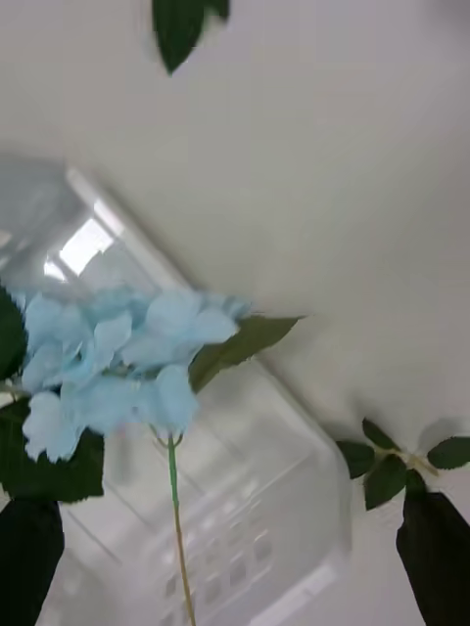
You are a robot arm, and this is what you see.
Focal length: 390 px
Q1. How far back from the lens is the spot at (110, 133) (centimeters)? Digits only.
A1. 33.7

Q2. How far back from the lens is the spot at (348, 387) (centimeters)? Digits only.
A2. 35.6

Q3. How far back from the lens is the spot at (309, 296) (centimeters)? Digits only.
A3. 34.8

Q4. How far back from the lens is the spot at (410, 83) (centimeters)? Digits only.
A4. 33.0

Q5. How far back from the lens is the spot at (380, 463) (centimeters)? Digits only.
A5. 35.9

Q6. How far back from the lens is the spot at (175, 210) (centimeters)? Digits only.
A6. 34.3

